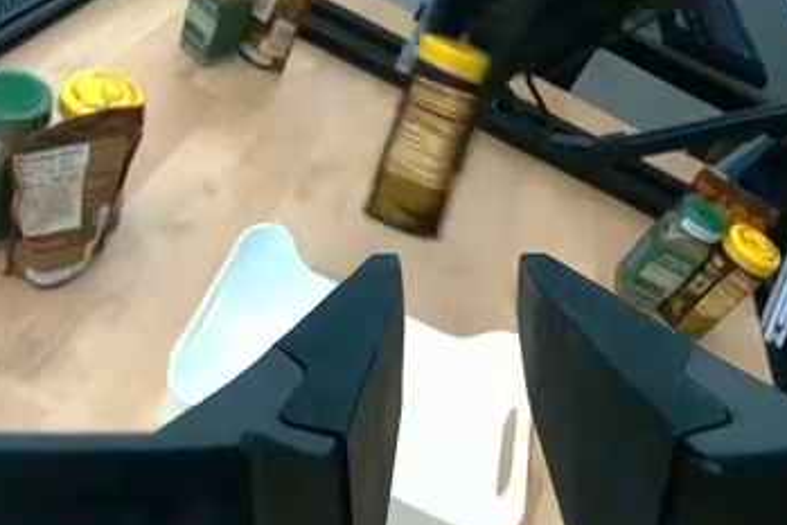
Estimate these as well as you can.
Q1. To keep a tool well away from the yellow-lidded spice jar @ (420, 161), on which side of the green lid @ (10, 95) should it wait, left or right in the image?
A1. left

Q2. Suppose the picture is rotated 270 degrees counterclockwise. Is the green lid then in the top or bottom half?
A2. top

